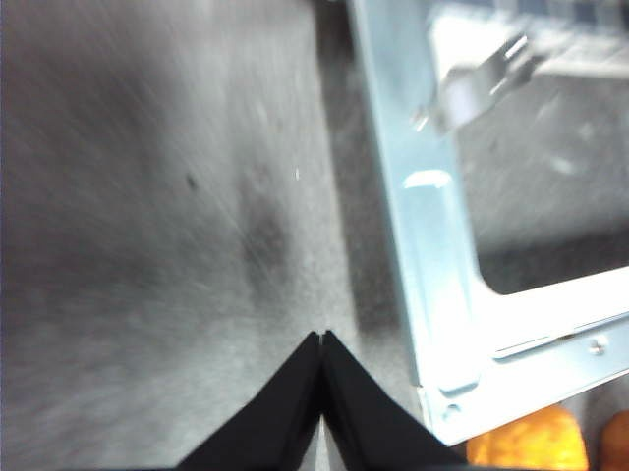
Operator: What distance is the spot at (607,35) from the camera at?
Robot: 24.0 cm
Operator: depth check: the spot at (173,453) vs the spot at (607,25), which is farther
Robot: the spot at (607,25)
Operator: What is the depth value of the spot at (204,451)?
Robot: 7.2 cm
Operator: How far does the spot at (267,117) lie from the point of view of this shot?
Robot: 17.6 cm
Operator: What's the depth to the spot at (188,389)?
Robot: 15.0 cm
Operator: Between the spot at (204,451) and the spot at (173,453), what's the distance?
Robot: 8.8 cm
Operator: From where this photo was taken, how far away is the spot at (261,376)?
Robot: 16.1 cm
